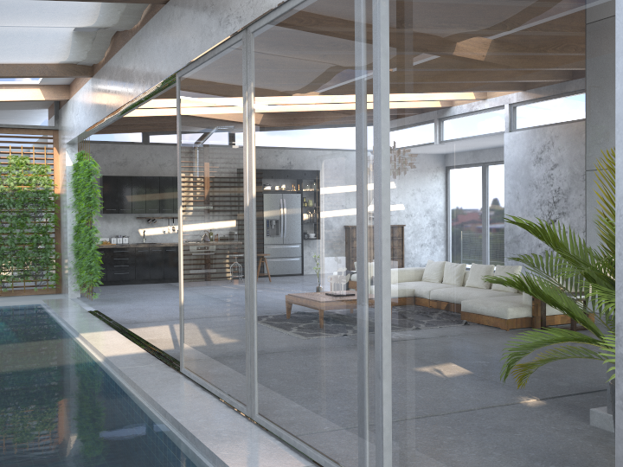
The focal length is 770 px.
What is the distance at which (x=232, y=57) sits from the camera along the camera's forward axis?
18.4ft

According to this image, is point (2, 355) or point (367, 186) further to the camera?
point (2, 355)

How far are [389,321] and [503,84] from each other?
4.26 ft

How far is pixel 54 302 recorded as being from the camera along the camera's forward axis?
13033 mm

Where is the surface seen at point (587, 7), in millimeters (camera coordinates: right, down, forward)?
(939, -768, 2593)

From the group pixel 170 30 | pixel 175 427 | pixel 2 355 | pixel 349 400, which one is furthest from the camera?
pixel 2 355

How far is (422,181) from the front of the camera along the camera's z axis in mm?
3529

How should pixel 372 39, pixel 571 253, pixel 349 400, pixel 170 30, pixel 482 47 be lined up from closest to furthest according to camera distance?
pixel 571 253, pixel 482 47, pixel 372 39, pixel 349 400, pixel 170 30

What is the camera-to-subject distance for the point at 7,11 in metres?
7.59

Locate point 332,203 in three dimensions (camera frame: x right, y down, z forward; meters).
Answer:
(0.12, -0.16, 4.18)

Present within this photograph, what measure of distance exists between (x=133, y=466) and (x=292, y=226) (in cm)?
172

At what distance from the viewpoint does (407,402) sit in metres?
3.69

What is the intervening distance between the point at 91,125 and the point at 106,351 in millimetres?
4190

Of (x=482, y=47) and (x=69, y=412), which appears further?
(x=69, y=412)

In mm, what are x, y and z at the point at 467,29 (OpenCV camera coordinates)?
(654, -852, 3202)

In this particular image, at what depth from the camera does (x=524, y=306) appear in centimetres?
291

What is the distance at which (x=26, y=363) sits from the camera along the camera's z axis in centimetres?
789

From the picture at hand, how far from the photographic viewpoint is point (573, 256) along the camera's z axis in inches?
105

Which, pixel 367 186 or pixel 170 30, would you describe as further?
pixel 170 30

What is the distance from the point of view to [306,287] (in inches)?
178

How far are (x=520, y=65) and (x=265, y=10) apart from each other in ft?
8.12

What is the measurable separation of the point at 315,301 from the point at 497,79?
1.84m

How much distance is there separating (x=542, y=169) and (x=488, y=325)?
696 millimetres
